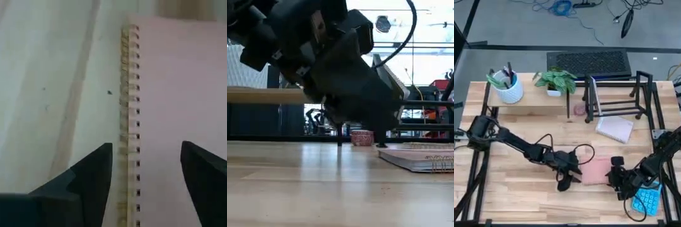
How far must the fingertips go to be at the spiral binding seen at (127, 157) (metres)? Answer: The spiral binding seen at (127, 157) sits 0.033 m from the gripper's fingertips.
